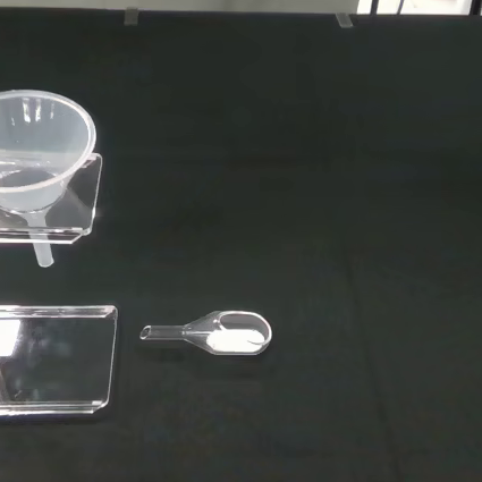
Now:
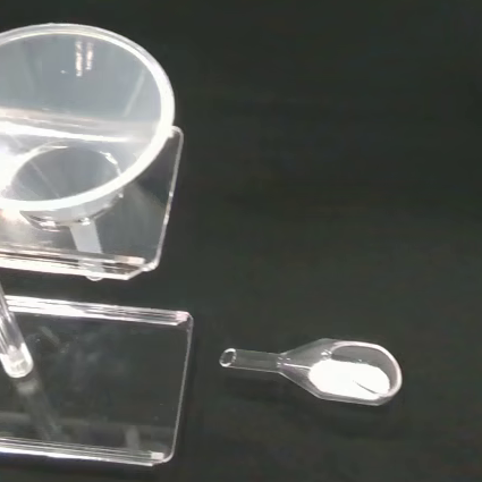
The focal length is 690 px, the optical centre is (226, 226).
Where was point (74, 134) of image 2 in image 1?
[31, 162]
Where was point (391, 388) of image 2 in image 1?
[265, 341]
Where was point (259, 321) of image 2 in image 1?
[167, 309]
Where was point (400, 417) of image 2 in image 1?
[273, 363]
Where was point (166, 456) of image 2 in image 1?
[103, 402]
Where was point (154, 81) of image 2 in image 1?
[84, 122]
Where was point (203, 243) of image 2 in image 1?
[122, 258]
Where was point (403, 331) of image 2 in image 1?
[273, 307]
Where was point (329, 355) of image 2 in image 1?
[219, 322]
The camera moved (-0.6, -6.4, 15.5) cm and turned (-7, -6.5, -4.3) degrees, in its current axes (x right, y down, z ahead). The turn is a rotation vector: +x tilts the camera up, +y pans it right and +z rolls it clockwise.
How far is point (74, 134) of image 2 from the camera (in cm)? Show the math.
In image 1: (31, 162)
Lens distortion: small
With the camera's turn undone = (31, 162) rotated by (7, 6.5, 4.3) degrees = (119, 67)
Shift in y = 67 - 134 = -67 px
Pixels from centre = 67 - 226 = -159 px
Depth = (focal length × move down - pixels from centre × move ahead) / shift = (690 × (-6.4) - (-159) × 15.5) / (-67) = (-4416 - (-2464.5)) / (-67) = -1951.5 / (-67) = 29.1 cm
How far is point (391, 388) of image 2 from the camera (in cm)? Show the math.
In image 1: (265, 341)
Lens distortion: small
With the camera's turn undone = (265, 341) rotated by (7, 6.5, 4.3) degrees = (338, 262)
Shift in y = 262 - 388 = -126 px
Pixels from centre = 262 - 226 = 36 px
Depth = (focal length × move down - pixels from centre × move ahead) / shift = (690 × (-6.4) - 36 × 15.5) / (-126) = (-4416 - 558) / (-126) = -4974 / (-126) = 39.5 cm
